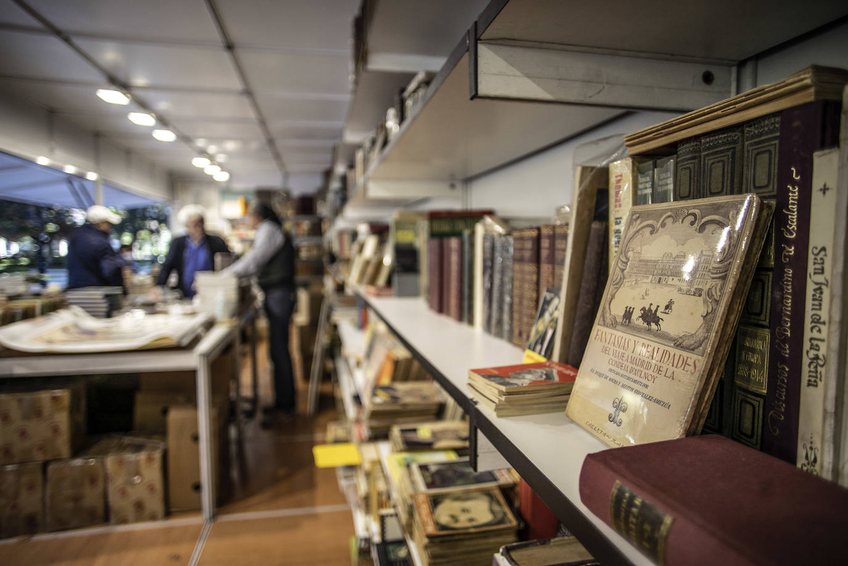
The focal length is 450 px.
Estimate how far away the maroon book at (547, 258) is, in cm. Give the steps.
Endpoints: (543, 225), (542, 298)
Physical size ≈ 13.7 cm
Size in pixels = √((543 - 542)² + (298 - 225)²) = 73 px
Distance from the camera = focal length · physical size / size in pixels = 450 · 13.7 / 73 = 84.5 cm
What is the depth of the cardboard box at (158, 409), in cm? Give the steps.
Endpoints: (133, 405), (193, 405)
Physical size ≈ 30.7 cm
Size in pixels = 193 - 133 = 60 px
Distance from the camera = focal length · physical size / size in pixels = 450 · 30.7 / 60 = 230.2 cm
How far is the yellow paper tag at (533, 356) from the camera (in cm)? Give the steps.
Endpoints: (522, 359), (547, 359)
Physical size ≈ 4.3 cm
Size in pixels = 547 - 522 = 25 px
Distance from the camera = focal length · physical size / size in pixels = 450 · 4.3 / 25 = 77.4 cm
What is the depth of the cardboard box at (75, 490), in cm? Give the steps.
Endpoints: (74, 458), (74, 529)
Physical size ≈ 31.7 cm
Size in pixels = 529 - 458 = 71 px
Distance from the camera = focal length · physical size / size in pixels = 450 · 31.7 / 71 = 200.9 cm
